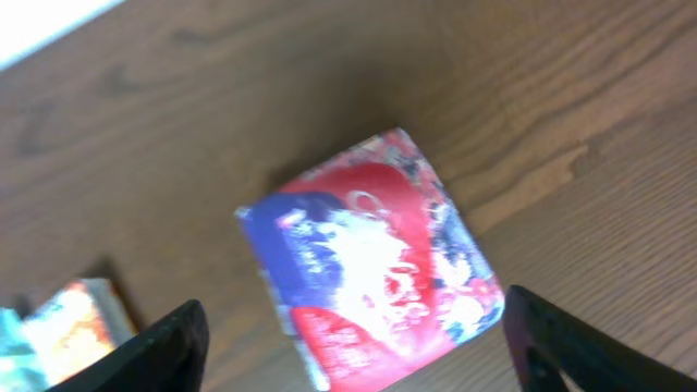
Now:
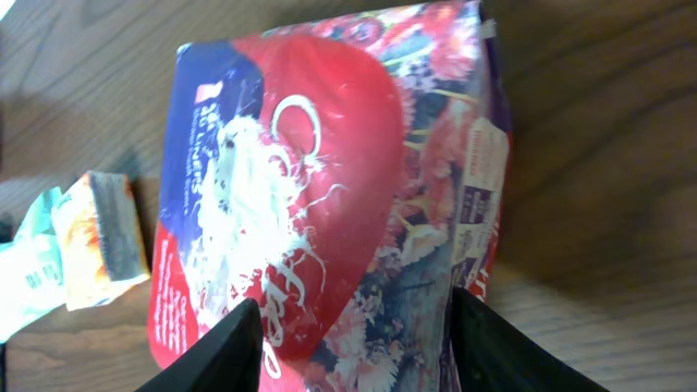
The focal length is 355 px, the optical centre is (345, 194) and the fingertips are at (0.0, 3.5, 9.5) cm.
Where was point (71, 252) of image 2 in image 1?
[65, 355]
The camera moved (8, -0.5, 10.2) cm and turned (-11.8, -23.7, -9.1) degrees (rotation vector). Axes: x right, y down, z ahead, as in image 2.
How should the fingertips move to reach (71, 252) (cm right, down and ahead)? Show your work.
In image 1: (65, 355)
Lens distortion: small
With the camera's turn undone = (65, 355) rotated by (11.8, 23.7, 9.1) degrees = (250, 227)
Parallax in x = 250 - 71 = 179 px
Pixels from centre = 250 - 345 = -95 px
Depth = (focal length * move right - pixels from centre * move ahead) / parallax = (355 * 8 - (-95) * 10.2) / 179 = (2840 - (-969)) / 179 = 3809 / 179 = 21.3 cm
Right of the camera ≈ -16.7 cm
Down from the camera ≈ 3.5 cm
Offset = (right, down, depth) - fingertips = (-16.7, 3.5, 21.3) - (0.0, 3.5, 9.5) = (-16.7, 0.0, 11.8) cm
Is that point where the fingertips would close? no
